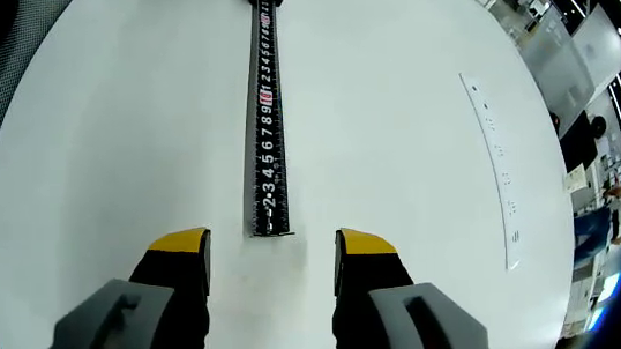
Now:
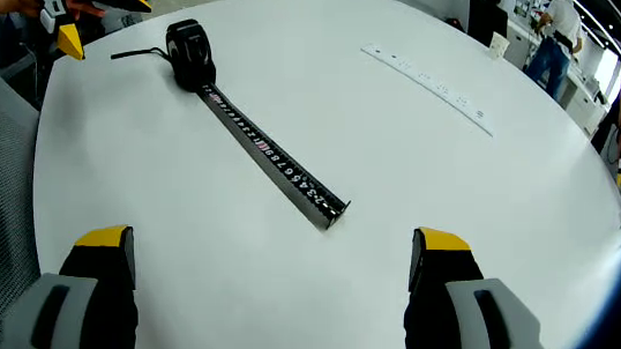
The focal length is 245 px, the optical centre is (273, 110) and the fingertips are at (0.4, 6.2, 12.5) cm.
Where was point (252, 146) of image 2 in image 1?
[254, 90]
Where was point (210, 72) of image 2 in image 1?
out of view
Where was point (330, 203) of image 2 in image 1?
[276, 215]
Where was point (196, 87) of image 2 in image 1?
out of view
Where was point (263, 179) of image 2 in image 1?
[239, 134]
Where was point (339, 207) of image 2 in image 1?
[281, 229]
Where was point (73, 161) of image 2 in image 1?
[103, 14]
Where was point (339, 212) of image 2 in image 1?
[277, 233]
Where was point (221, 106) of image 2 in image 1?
[262, 31]
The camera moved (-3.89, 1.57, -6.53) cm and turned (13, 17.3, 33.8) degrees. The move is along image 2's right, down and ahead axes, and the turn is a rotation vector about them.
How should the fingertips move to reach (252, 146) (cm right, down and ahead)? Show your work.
Match in image 1: (254, 90)
Lens distortion: small
Without the rotation = (254, 90) rotated by (-13, -17.3, -33.8) degrees = (187, 182)
Parallax in x = 187 - 252 = -65 px
Pixels from centre = 187 - 273 = -86 px
Depth = (focal length · move right - pixels from centre · move ahead) / parallax = (245 · (-3.89) - (-86) · (-6.53)) / (-65) = (-953.05 - 561.58) / (-65) = -1514.63 / (-65) = 23.3 cm
Right of the camera = (x - centre x) · depth / focal length = (252 - 273) · 23.3 / 245 = -2.0 cm
Down from the camera = (y - centre y) · depth / focal length = (146 - 110) · 23.3 / 245 = 3.4 cm
From the fingertips = (right, down, depth) - fingertips = (-2.0, 3.4, 23.3) - (0.4, 6.2, 12.5) = (-2.4, -2.8, 10.8) cm
Between the fingers? no
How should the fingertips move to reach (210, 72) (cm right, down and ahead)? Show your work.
Match in image 1: out of view, so can't triangulate
Estimated depth ≈ 31.7 cm
Right of the camera ≈ -8.5 cm
Down from the camera ≈ -5.1 cm
From the fingertips = (right, down, depth) - fingertips = (-8.5, -5.1, 31.7) - (0.4, 6.2, 12.5) = (-8.9, -11.3, 19.2) cm
Between the fingers? no
